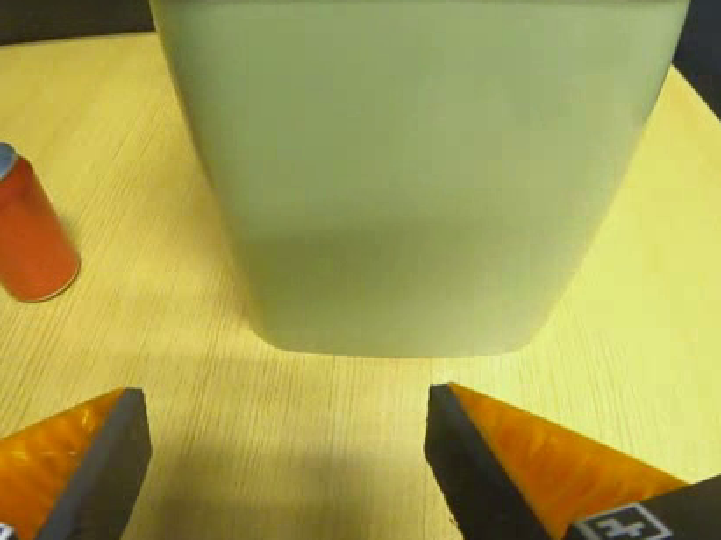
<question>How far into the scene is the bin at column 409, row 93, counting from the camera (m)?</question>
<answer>0.173 m</answer>
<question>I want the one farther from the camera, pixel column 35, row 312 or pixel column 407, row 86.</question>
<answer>Pixel column 35, row 312</answer>
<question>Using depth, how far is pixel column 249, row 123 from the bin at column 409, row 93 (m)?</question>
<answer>0.058 m</answer>
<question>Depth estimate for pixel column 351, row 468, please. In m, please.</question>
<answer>0.285 m</answer>
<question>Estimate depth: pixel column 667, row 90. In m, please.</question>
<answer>0.507 m</answer>
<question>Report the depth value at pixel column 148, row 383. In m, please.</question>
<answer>0.317 m</answer>
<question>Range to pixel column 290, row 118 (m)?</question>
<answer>0.186 m</answer>
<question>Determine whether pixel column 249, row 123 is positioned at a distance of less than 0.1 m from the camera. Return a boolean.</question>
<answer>False</answer>
